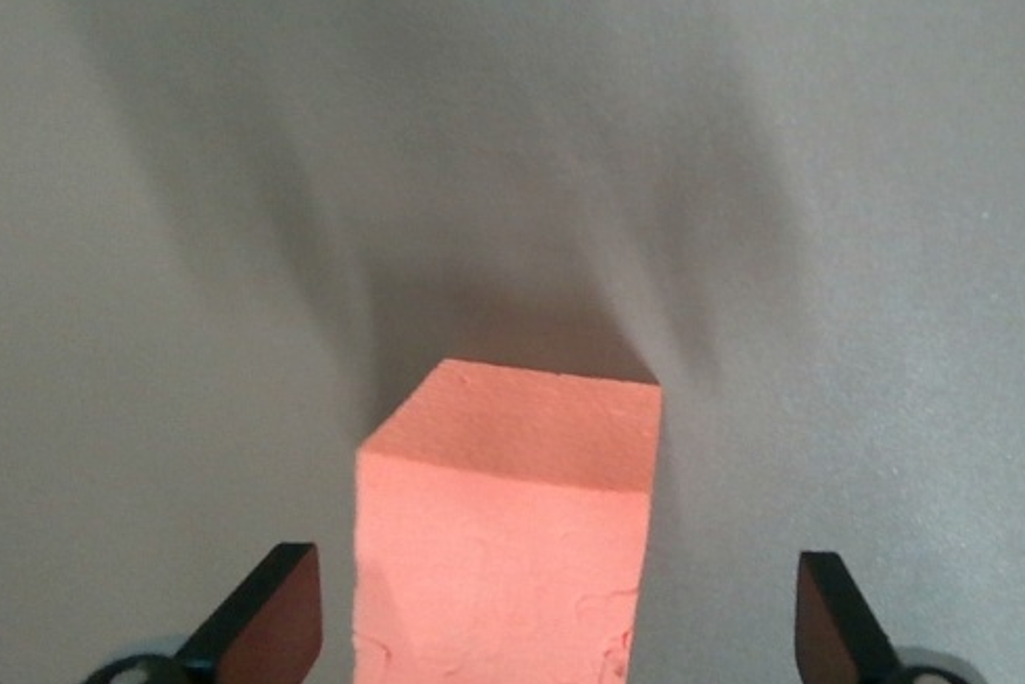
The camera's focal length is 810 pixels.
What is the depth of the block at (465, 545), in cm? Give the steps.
True span ≈ 5.8 cm
Edges: (354, 531), (640, 567)
Span in pixels = √((640 − 354)² + (567 − 531)²) = 288 px
Depth = focal length × true span / span in pixels = 810 × 5.8 / 288 = 16.3 cm
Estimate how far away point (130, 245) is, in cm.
21.8
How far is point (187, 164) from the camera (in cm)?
21.1
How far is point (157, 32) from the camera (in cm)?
20.4
